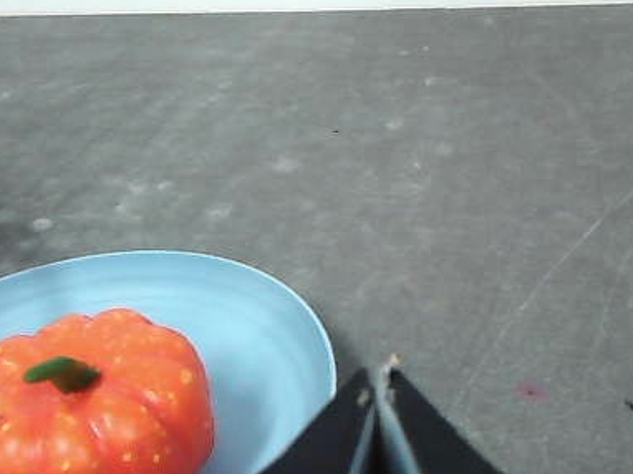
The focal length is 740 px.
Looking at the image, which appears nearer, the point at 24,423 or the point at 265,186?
the point at 24,423

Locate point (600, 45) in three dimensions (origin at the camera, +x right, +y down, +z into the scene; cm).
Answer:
(23.5, -15.9, 60.4)

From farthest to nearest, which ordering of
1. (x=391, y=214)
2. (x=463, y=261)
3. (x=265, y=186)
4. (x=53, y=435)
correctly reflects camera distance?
(x=265, y=186) → (x=391, y=214) → (x=463, y=261) → (x=53, y=435)

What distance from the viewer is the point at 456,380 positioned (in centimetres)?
29.9

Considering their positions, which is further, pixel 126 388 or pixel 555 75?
pixel 555 75

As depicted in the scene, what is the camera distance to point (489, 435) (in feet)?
0.899

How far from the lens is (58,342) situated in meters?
0.255

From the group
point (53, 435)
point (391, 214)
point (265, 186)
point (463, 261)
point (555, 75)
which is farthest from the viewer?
point (555, 75)

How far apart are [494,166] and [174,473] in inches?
11.31

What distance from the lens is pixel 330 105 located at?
553 mm

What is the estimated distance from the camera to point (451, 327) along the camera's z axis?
0.327 metres

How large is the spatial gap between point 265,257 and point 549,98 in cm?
25.7

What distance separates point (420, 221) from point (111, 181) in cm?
20.2

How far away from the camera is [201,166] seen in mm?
488

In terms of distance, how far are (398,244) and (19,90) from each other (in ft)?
1.313

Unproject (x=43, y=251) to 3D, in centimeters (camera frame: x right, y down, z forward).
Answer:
(-14.7, 0.8, 42.0)

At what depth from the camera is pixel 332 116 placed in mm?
535

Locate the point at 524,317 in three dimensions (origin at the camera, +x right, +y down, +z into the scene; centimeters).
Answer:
(9.3, 3.6, 32.7)

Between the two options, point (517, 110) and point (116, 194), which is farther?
point (517, 110)

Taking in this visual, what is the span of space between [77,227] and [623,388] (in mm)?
304

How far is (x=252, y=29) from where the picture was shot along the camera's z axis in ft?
2.392

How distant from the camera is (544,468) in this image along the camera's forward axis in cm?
25.8

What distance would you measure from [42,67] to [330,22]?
26.5 cm
